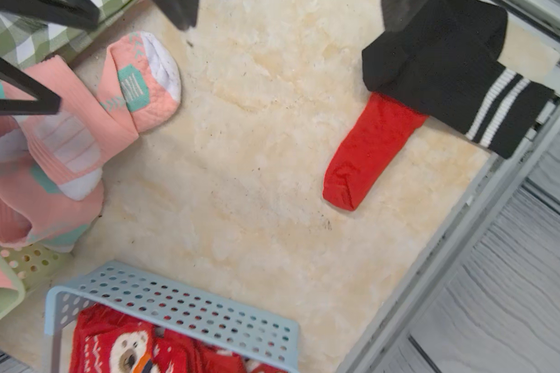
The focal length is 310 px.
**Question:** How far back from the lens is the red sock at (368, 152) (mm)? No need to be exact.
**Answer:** From the lens, the red sock at (368, 152) is about 326 mm away.

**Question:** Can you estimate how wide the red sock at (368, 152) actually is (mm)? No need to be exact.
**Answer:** The red sock at (368, 152) measures 53 mm across.

